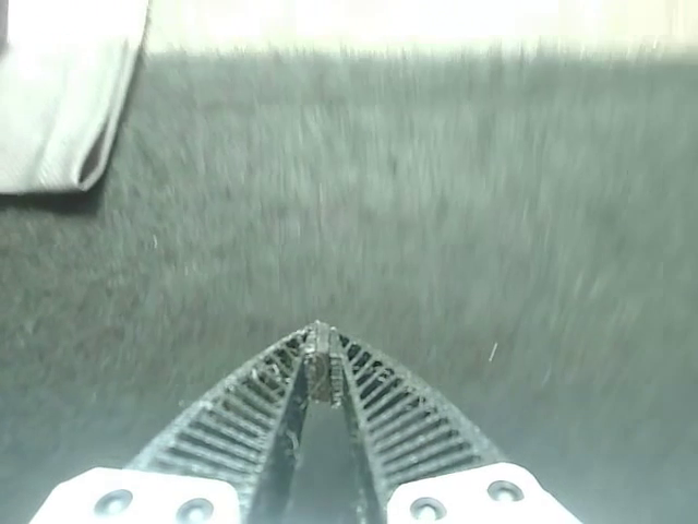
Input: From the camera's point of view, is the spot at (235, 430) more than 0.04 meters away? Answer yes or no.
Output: Yes.
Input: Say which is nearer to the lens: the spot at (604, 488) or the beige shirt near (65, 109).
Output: spot at (604, 488)
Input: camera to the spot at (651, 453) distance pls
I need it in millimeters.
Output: 144
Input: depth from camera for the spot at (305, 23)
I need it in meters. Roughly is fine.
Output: 0.18
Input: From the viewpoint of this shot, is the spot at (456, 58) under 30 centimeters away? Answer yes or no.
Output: Yes.
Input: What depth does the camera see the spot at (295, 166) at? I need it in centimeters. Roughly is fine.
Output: 16
